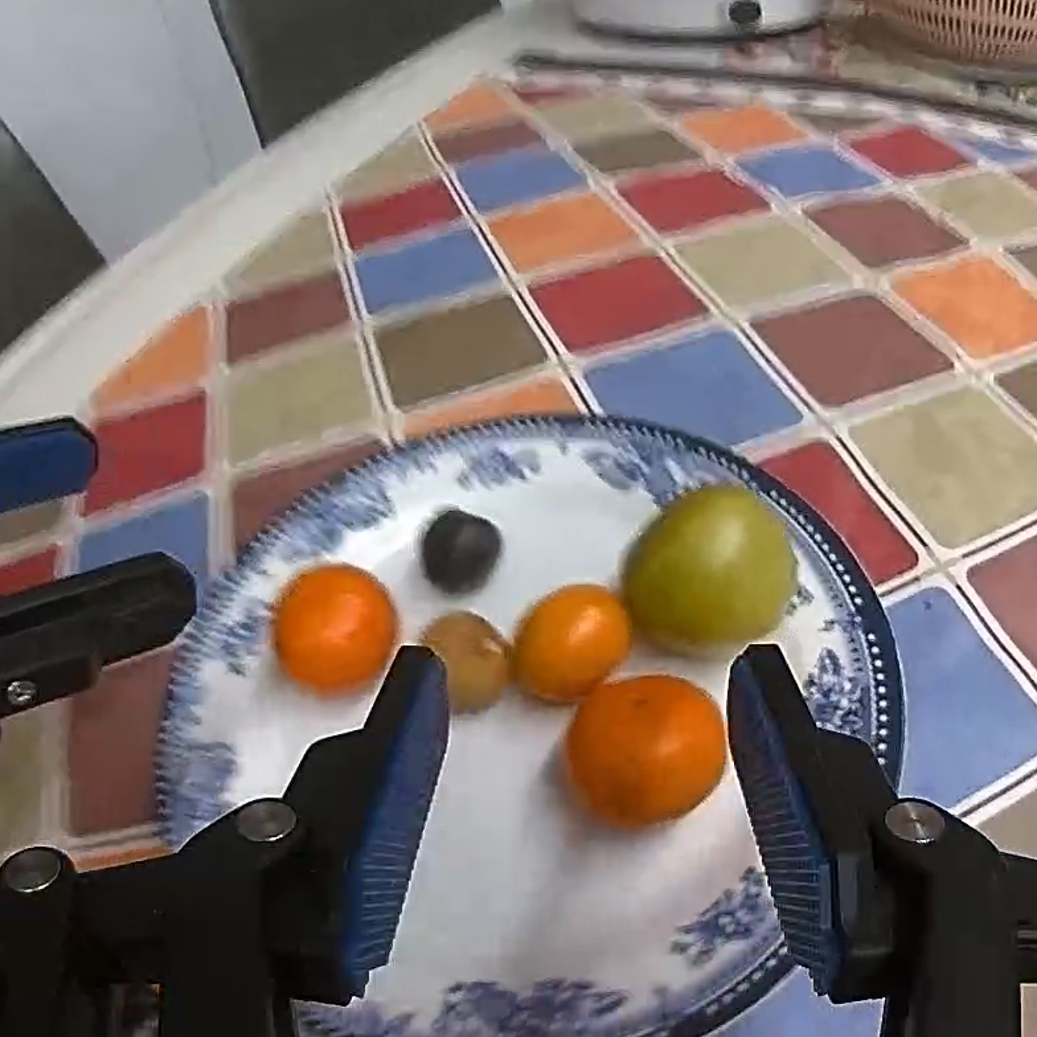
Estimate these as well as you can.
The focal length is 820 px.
If a crop box centered on the orange at (x=644, y=746) were slid until it was centered on the dark small fruit at (x=460, y=549), would it slide left or right?
left
Suppose the robot spins its wrist half a turn around the camera's viewing axis. Would the orange at (x=644, y=746) then appear right or left of the dark small fruit at (x=460, y=549)?
left
Which is safer from a crop that removes the bottom part of the photo, the green fruit at (x=710, y=573) or the orange at (x=644, y=746)?
the green fruit
To back away from the green fruit at (x=710, y=573), should the gripper move toward the right or left side of the image?
left
